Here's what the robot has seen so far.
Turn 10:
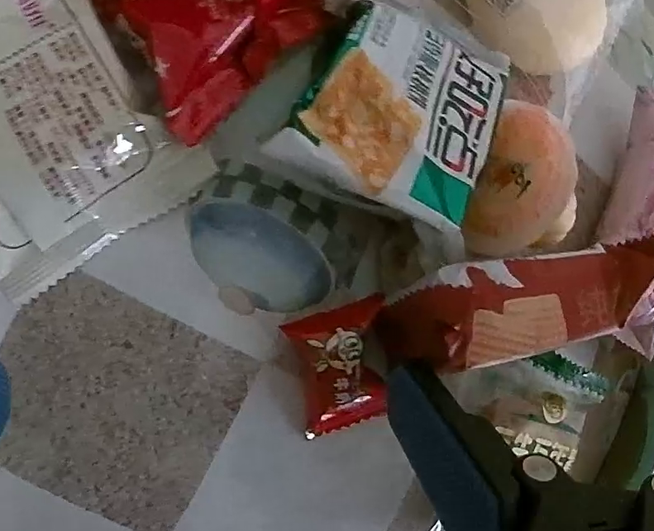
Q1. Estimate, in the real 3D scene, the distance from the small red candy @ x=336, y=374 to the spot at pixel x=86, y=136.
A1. approx 0.087 m

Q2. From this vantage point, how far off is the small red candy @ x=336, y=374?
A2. Close to 0.132 m.

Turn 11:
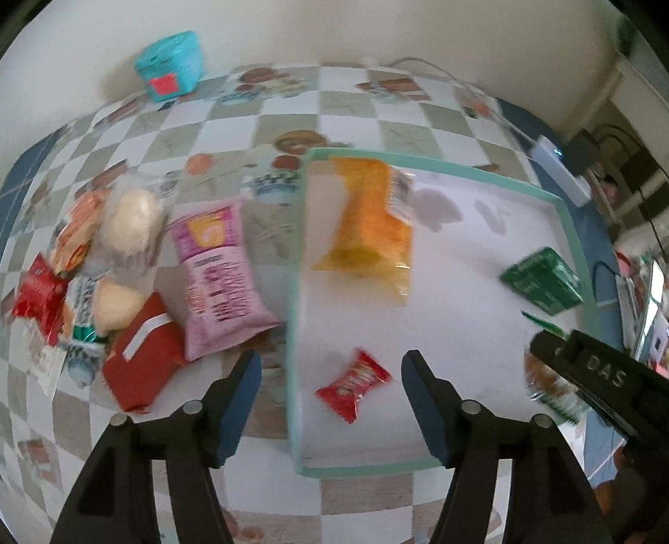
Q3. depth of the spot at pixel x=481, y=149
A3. I'd estimate 0.272 m.

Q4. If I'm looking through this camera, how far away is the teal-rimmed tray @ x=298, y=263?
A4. Looks like 0.188 m.

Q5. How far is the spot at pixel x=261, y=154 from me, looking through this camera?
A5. The depth is 0.235 m.

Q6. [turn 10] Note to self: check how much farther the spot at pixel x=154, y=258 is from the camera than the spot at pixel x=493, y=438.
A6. 0.042 m.

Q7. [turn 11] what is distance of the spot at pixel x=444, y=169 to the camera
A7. Approximately 0.221 m.

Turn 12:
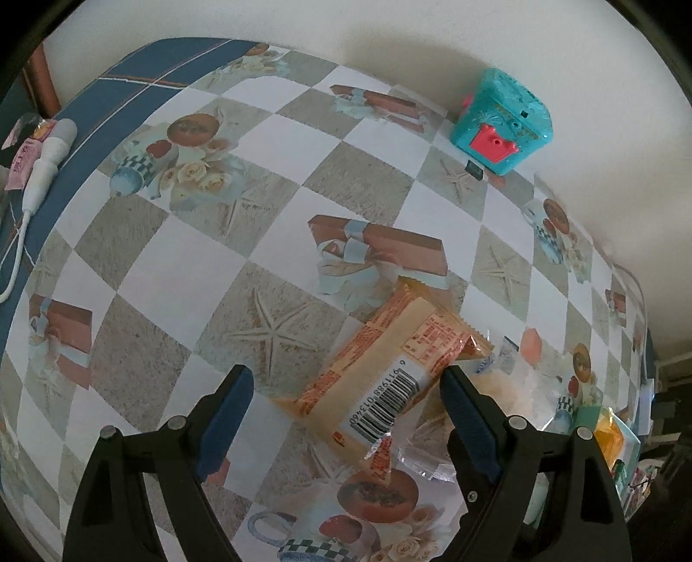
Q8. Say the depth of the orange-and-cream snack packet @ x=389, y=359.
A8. The orange-and-cream snack packet @ x=389, y=359 sits about 0.108 m away.

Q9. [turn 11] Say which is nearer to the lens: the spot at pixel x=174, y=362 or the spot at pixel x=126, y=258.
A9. It looks like the spot at pixel x=174, y=362 is nearer.

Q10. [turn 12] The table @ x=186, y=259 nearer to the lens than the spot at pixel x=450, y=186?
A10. Yes

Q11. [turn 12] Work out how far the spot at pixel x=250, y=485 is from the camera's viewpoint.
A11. I'd say 0.112 m.

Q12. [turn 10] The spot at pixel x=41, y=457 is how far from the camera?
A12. It's 0.116 m away.

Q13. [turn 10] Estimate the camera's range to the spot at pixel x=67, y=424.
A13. The spot at pixel x=67, y=424 sits about 0.119 m away.

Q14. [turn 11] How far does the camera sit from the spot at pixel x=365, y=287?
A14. Looks like 0.191 m.

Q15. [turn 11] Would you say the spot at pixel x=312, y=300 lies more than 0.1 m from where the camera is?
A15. Yes

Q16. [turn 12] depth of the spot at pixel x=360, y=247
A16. About 0.163 m from the camera.

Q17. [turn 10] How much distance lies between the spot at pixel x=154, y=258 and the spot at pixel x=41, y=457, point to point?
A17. That's roughly 0.064 m.

